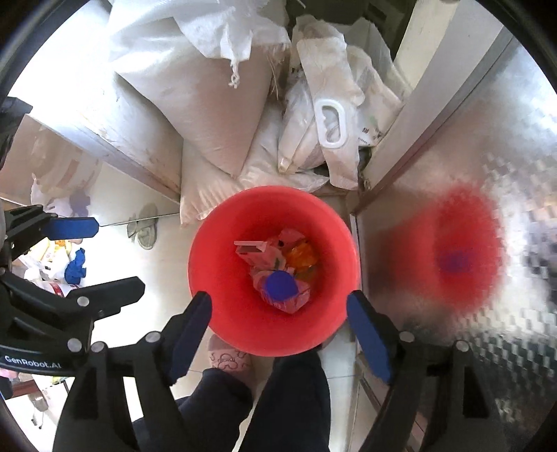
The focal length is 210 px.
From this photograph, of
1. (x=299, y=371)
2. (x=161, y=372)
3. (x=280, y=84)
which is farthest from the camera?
(x=299, y=371)

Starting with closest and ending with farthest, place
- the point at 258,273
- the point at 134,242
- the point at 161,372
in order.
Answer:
the point at 161,372 → the point at 258,273 → the point at 134,242

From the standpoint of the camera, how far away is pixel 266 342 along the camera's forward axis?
0.28 m

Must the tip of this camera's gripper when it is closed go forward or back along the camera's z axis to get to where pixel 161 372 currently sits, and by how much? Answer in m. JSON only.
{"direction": "back", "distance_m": 0.078}

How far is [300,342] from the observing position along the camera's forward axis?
0.27 metres

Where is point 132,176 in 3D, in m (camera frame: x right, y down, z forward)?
(-0.222, -0.091, 0.254)

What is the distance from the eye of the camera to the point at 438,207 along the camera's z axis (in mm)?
144

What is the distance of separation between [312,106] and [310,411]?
1.510 feet

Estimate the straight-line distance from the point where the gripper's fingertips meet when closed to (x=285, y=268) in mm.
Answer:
316

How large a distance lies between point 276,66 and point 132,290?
0.30 metres

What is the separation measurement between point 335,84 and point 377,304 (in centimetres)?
32.7

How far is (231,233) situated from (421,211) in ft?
0.90

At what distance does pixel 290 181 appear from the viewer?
0.38 meters

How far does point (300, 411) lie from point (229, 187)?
405mm

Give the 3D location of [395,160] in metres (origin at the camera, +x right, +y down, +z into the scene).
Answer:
(0.122, -0.081, 0.193)

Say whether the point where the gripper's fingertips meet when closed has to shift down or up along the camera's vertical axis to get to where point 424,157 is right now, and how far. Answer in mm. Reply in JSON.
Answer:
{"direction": "up", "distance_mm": 109}

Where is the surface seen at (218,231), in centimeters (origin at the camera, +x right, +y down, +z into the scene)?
(-9.0, -0.9, 30.2)

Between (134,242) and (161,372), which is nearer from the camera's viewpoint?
(161,372)

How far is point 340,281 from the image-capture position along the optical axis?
30.7 centimetres

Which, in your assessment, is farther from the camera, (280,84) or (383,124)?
(280,84)

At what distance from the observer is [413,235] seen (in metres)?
0.20

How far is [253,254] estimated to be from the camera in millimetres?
402

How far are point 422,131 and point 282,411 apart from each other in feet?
1.31

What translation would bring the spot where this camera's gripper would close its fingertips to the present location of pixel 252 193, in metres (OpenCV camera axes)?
(-0.035, -0.091, 0.130)

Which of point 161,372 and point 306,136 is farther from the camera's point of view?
point 306,136

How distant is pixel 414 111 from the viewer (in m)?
0.13

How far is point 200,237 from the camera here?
0.877 feet
